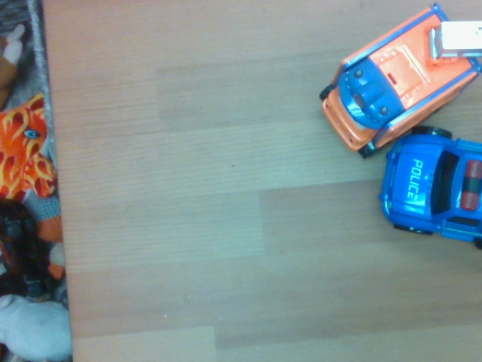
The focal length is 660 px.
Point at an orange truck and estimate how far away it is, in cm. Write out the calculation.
Pixel: (413, 70)
Edges: (411, 17), (453, 97)
Size in the image = sqrt((453 - 411)^2 + (97 - 17)^2) = 90 px
Physical size ≈ 5.0 cm
Depth = focal length * physical size / size in the image = 660 * 5.0 / 90 = 36.7 cm
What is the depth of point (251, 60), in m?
0.422
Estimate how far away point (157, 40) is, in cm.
42.4
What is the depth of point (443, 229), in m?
0.386
